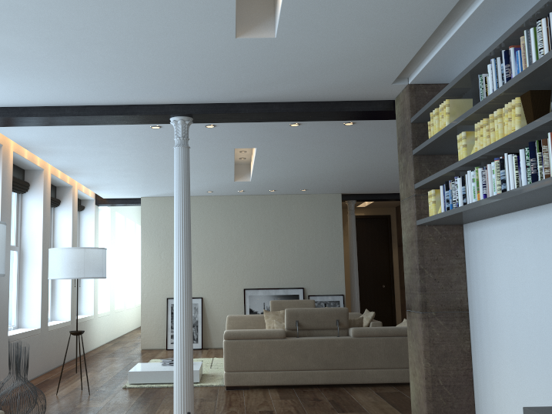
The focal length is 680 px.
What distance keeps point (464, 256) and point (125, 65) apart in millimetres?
3259

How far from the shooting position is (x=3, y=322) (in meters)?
8.14

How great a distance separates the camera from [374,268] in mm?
16720

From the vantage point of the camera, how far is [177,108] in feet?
21.3

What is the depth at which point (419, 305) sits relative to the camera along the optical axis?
592 cm

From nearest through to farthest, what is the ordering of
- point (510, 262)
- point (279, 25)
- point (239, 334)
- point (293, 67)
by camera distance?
point (279, 25), point (510, 262), point (293, 67), point (239, 334)

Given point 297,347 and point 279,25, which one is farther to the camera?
point 297,347

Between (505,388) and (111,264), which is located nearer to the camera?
(505,388)

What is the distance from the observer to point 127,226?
19.3 metres

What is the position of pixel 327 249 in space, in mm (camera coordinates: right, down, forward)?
(1016, 844, 13670)

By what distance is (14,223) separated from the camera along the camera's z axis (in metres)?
9.72

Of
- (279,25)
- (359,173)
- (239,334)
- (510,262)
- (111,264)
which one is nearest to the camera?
(279,25)

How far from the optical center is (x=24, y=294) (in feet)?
32.1

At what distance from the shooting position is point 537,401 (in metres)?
4.65

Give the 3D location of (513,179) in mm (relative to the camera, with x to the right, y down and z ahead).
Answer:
(1378, -161, 4054)

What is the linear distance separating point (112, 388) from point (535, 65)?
21.9ft

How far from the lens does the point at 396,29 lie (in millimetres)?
4735

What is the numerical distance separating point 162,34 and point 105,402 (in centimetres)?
454

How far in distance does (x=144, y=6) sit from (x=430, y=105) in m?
2.47

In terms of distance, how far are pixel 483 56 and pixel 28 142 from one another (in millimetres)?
5680

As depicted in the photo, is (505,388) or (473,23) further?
(505,388)

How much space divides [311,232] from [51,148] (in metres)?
6.46

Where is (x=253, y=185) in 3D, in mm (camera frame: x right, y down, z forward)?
(-408, -386, 12370)
